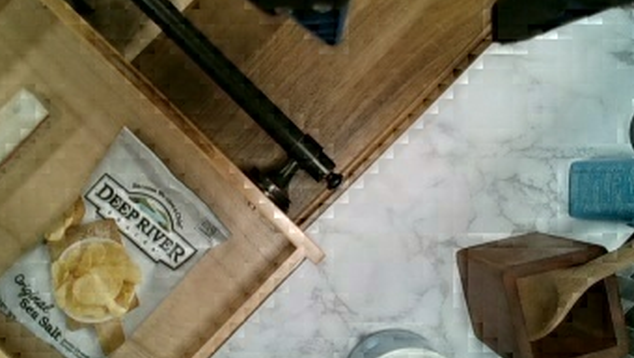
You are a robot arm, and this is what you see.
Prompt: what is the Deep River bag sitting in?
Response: The open wooden drawer

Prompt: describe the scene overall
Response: An open wooden drawer with a dark metal bar handle sits at the left, with a bag inside it. To the right is a white marble-patterned surface with a dark wooden container, a wooden utensil and a blue object near the edge. Dark parts, maybe the gripper, show at the top of the frame.

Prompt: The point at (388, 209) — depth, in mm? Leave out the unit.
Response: 555

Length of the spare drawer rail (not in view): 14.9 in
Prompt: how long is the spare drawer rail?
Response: The spare drawer rail is 14.9 in long.

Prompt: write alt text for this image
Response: Wrist-camera view of an open wooden drawer beside a marble-patterned surface with a few kitchen items on it.

